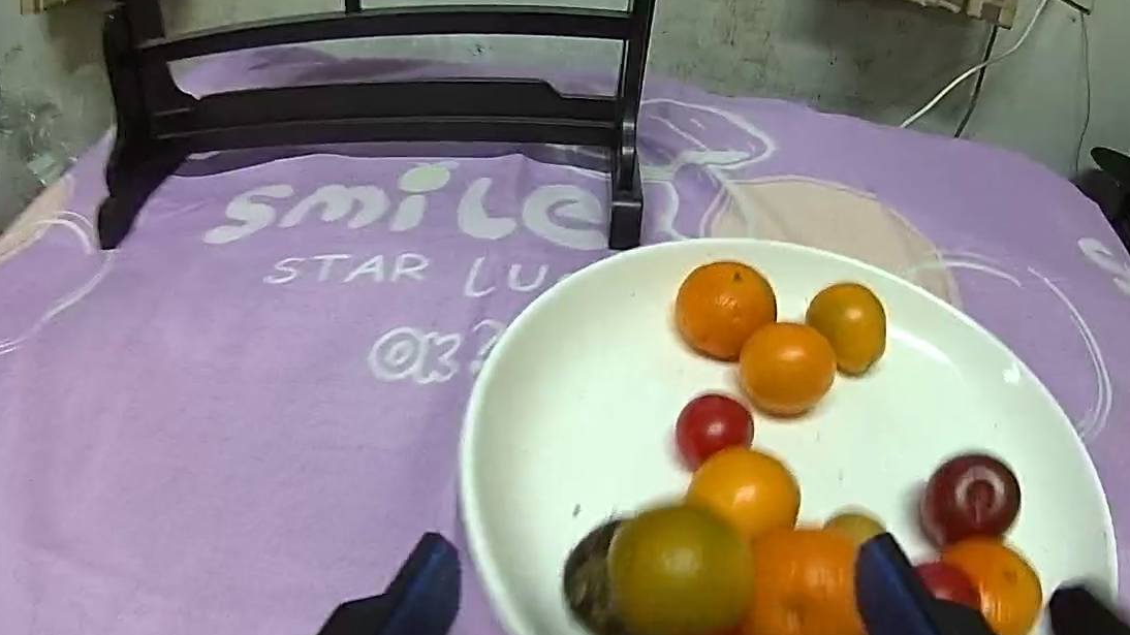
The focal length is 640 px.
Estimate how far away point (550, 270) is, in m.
0.309
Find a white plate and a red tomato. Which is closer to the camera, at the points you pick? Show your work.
White plate: pixel (583, 390), depth ≈ 24.8 cm
Red tomato: pixel (715, 422), depth ≈ 22.4 cm
Comparison: 22.4 < 24.8
Closer: red tomato
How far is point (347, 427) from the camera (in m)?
0.225
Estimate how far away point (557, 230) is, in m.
0.334
